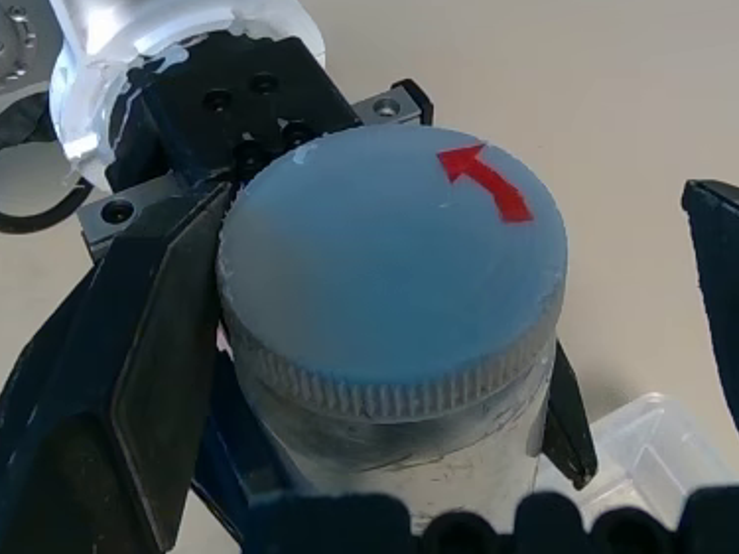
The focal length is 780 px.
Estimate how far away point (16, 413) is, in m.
0.073
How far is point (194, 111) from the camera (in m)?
0.158
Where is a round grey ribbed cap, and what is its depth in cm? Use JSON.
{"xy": [393, 271], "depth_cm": 11.0}
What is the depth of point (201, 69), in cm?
16.6
